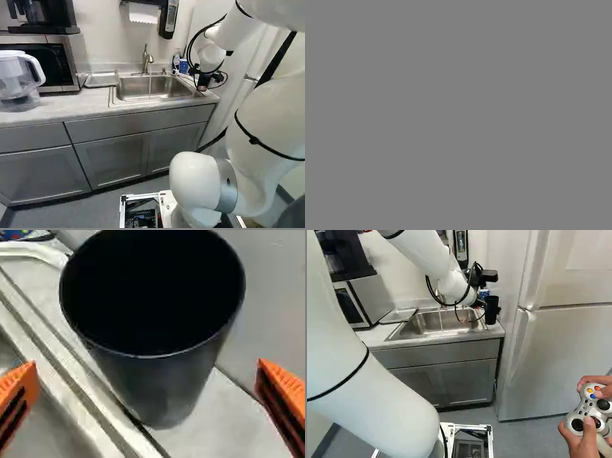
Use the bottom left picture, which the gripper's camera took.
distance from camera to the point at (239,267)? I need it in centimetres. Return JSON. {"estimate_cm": 13.1}
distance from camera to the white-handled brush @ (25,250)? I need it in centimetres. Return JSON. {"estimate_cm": 36.2}
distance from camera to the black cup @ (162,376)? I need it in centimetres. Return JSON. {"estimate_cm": 13.0}
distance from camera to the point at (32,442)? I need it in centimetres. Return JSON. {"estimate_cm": 46.9}
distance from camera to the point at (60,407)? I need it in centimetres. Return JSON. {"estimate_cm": 28.0}
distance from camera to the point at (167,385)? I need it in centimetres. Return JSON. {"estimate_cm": 14.1}
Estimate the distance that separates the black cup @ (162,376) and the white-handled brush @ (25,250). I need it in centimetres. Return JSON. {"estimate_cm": 32.7}
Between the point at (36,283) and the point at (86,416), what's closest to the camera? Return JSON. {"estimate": "point at (86,416)"}
